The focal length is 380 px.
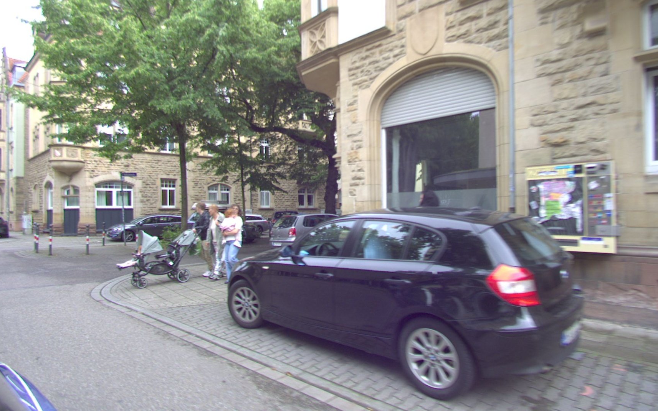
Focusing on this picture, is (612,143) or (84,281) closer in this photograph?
(612,143)

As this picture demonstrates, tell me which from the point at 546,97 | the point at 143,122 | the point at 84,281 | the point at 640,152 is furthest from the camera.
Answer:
the point at 143,122

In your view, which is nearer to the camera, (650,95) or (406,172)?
(650,95)

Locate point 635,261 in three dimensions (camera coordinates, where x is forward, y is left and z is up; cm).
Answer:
(422, -342, -60)

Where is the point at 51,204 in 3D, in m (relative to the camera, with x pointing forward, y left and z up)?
(25.91, 18.53, 0.06)

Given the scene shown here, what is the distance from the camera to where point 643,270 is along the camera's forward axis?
13.6 ft

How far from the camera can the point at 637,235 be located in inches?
168

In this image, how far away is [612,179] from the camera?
163 inches

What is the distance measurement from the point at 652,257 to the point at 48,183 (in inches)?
1179

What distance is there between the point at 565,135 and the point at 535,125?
0.39 meters

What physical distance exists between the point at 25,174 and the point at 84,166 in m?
14.9

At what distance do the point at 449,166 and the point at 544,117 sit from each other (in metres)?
6.87

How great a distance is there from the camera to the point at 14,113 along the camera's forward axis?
110 ft

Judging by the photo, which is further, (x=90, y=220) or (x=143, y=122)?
(x=90, y=220)

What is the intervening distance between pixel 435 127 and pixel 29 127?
124 ft

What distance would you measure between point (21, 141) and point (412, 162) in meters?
38.5

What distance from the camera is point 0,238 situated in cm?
2507

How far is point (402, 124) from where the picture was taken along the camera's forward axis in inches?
276

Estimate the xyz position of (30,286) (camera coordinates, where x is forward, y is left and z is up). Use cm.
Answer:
(814, 624, -165)

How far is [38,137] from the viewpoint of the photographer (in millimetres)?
26983

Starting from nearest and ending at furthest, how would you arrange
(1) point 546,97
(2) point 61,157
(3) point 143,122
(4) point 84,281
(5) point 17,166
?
1. (1) point 546,97
2. (4) point 84,281
3. (3) point 143,122
4. (2) point 61,157
5. (5) point 17,166

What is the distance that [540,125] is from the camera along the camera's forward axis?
4932 millimetres

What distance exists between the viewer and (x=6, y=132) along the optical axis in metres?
35.5
